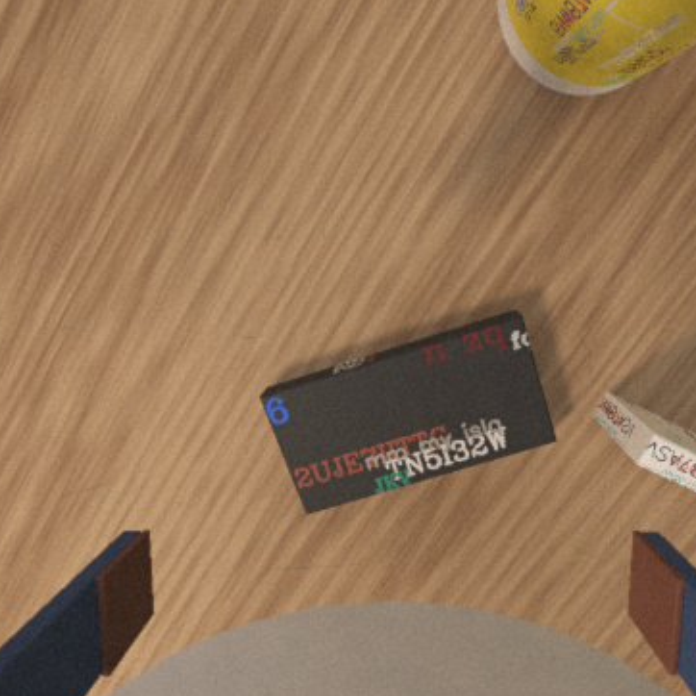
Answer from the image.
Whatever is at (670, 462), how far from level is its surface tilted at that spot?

0 degrees

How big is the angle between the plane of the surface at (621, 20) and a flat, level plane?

90 degrees

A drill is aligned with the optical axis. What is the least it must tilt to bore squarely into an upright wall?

76 degrees

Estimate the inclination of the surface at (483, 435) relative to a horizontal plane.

0 degrees

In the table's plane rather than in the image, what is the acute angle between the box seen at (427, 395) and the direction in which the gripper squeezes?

18 degrees

